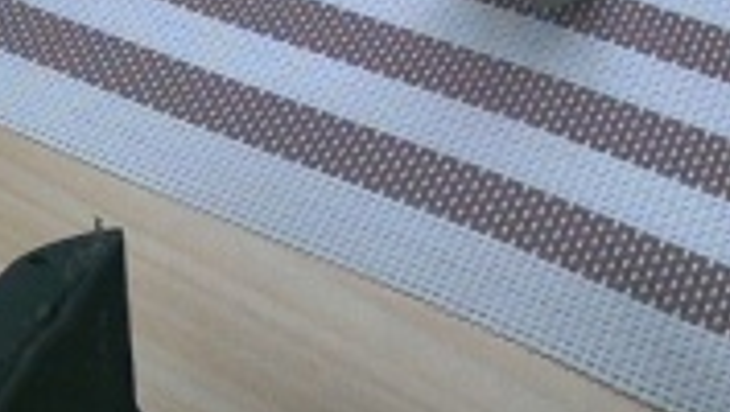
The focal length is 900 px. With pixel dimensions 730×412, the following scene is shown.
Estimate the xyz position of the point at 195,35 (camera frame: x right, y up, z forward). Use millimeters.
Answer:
(-32, 32, 170)

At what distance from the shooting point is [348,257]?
144 mm

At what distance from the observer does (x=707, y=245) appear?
5.53 inches

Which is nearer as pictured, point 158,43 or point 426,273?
point 426,273

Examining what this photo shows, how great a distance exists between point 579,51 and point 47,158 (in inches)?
3.81

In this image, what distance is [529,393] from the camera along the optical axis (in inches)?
5.17

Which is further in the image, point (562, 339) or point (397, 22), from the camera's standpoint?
point (397, 22)

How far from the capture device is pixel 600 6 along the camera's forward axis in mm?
166

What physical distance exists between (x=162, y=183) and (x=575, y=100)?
0.238 ft

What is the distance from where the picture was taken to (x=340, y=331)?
5.44 inches

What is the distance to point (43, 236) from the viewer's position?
151 millimetres

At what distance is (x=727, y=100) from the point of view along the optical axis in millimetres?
154

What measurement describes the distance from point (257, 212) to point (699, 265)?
71 millimetres

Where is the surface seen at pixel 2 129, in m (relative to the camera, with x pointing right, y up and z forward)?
(-0.066, 0.014, 0.163)

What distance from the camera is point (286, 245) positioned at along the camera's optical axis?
14.6cm

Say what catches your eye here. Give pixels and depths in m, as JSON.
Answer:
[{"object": "striped placemat", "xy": [311, 39], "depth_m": 0.168}]

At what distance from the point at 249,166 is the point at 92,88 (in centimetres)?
3.6
